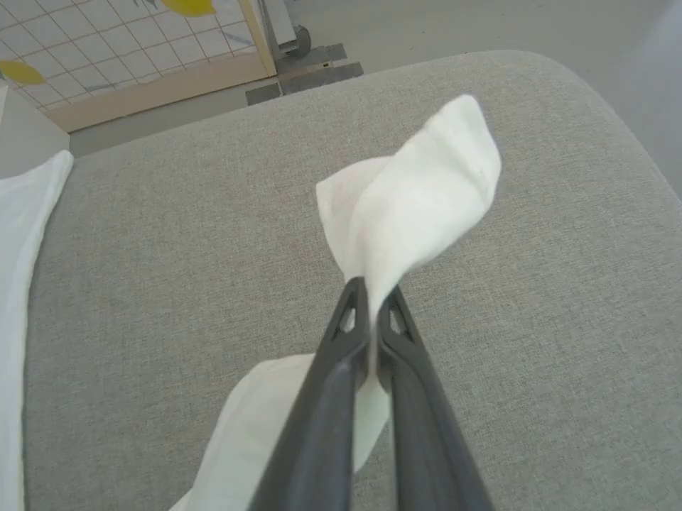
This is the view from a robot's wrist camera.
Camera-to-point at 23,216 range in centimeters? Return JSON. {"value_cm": 24.4}
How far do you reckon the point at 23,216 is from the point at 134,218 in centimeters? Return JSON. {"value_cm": 8.9}
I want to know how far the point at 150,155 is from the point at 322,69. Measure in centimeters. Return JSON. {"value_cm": 60.2}
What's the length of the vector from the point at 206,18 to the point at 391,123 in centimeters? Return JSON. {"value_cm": 58.0}
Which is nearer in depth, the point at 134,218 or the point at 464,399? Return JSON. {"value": "point at 464,399"}
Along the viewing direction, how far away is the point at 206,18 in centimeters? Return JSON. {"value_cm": 62.2}
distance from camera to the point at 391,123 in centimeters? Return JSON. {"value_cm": 23.5}
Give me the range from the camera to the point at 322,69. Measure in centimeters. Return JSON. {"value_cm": 75.1}
